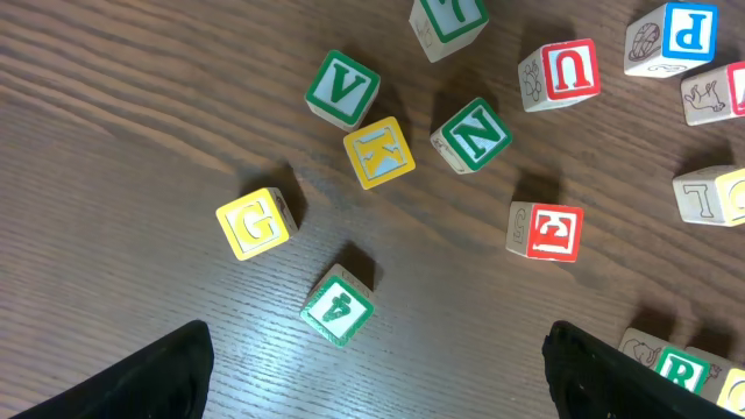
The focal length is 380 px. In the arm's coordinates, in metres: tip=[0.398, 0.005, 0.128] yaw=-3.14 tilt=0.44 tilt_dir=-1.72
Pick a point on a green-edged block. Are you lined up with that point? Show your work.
Green-edged block: at (338, 312)
Where the gripper would land: (357, 260)
Gap right in the picture ≈ -0.011 m
Gap up in the picture ≈ -0.023 m
Picture right, in the arm's axes = (cos(yaw), sin(yaw)) = (cos(-3.14), sin(-3.14)) = (-1.000, -0.002)
Picture up, in the arm's axes = (-sin(yaw), cos(yaw)) = (0.002, -1.000)
Move = gap right × picture right + gap up × picture up = -0.011 × (-1.000, -0.002) + (-0.023) × (0.002, -1.000) = (0.011, 0.023) m
Target = tip + move = (0.398, 0.005) + (0.011, 0.023) = (0.409, 0.028) m
Distance to move = √(0.011² + 0.023²) = 0.025 m
Lined up (within 0.02 m)? 0.025 ≥ 0.02, so no
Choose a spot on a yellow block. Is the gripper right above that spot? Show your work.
Yellow block: at (376, 146)
Where the gripper would land: (357, 260)
Gap right in the picture ≈ 0.008 m
Gap up in the picture ≈ 0.065 m
Picture right, in the arm's axes = (cos(yaw), sin(yaw)) = (cos(-3.14), sin(-3.14)) = (-1.000, -0.002)
Picture up, in the arm's axes = (-sin(yaw), cos(yaw)) = (0.002, -1.000)
Move = gap right × picture right + gap up × picture up = 0.008 × (-1.000, -0.002) + 0.065 × (0.002, -1.000) = (-0.008, -0.065) m
Target = tip + move = (0.398, 0.005) + (-0.008, -0.065) = (0.390, -0.060) m
Distance to move = √((-0.008)² + (-0.065)²) = 0.065 m
Lined up (within 0.02 m)? 0.065 ≥ 0.02, so no
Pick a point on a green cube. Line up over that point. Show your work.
Green cube: at (342, 92)
Where the gripper would land: (357, 260)
Gap right in the picture ≈ -0.010 m
Gap up in the picture ≈ 0.093 m
Picture right, in the arm's axes = (cos(yaw), sin(yaw)) = (cos(-3.14), sin(-3.14)) = (-1.000, -0.002)
Picture up, in the arm's axes = (-sin(yaw), cos(yaw)) = (0.002, -1.000)
Move = gap right × picture right + gap up × picture up = -0.010 × (-1.000, -0.002) + 0.093 × (0.002, -1.000) = (0.010, -0.093) m
Target = tip + move = (0.398, 0.005) + (0.010, -0.093) = (0.408, -0.088) m
Distance to move = √(0.010² + (-0.093)²) = 0.094 m
Lined up already (within 0.02 m)? 0.094 ≥ 0.02, so no
